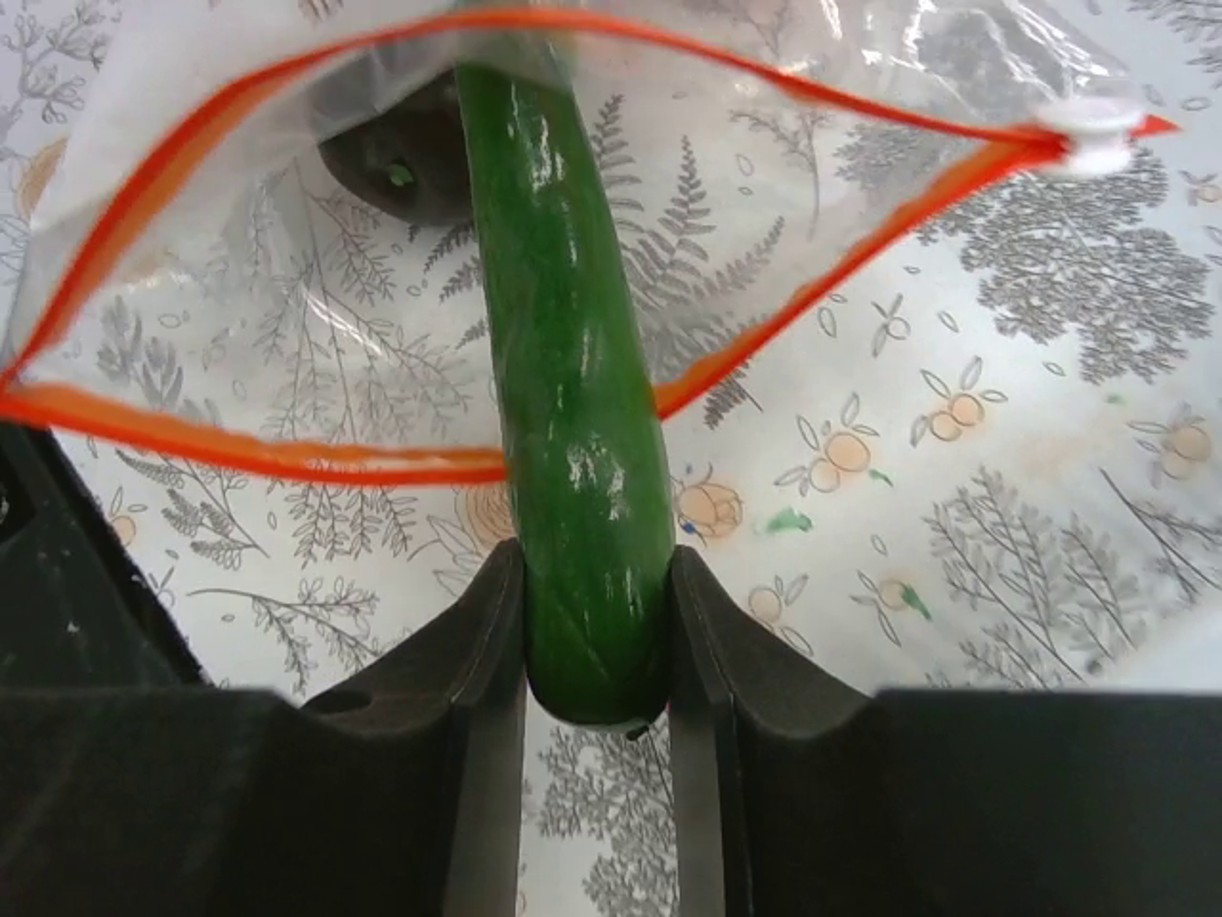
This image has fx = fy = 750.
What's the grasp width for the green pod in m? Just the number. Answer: 0.028
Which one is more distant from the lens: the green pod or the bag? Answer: bag
